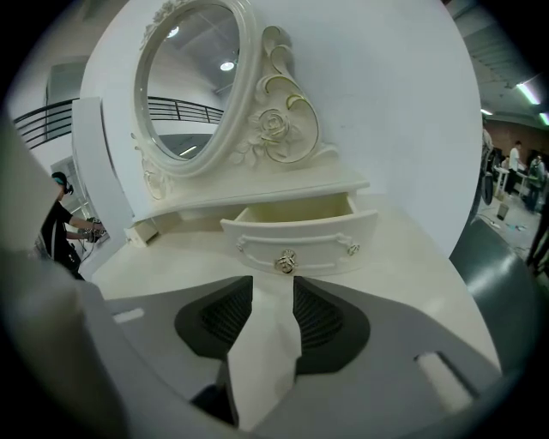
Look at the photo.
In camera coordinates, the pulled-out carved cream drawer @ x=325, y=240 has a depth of 4.6 inches.
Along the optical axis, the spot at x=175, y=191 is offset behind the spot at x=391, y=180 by 6.1 inches.
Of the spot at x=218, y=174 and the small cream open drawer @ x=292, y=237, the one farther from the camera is the spot at x=218, y=174.
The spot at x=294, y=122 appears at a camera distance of 8.5 inches.
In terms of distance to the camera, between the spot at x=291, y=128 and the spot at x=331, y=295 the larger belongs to the spot at x=291, y=128.
